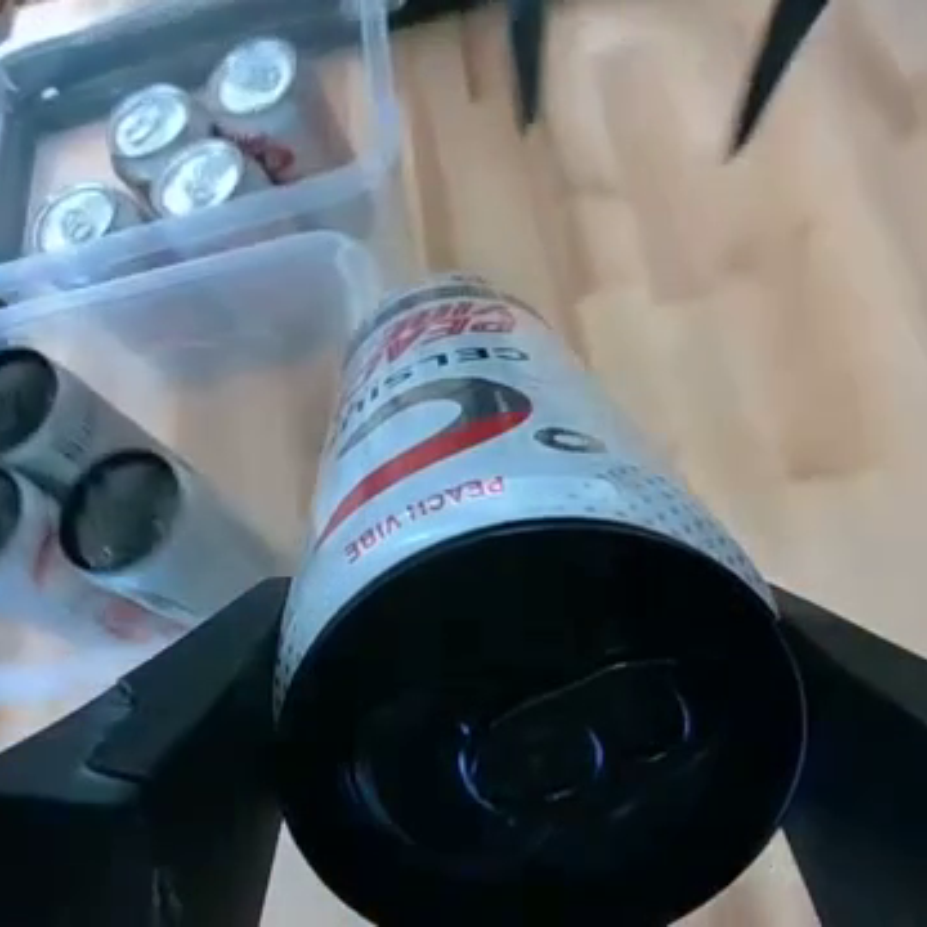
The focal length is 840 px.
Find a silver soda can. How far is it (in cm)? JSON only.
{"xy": [32, 421], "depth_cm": 36.6}
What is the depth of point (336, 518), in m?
0.097
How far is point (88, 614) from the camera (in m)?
0.389
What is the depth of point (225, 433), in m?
0.534
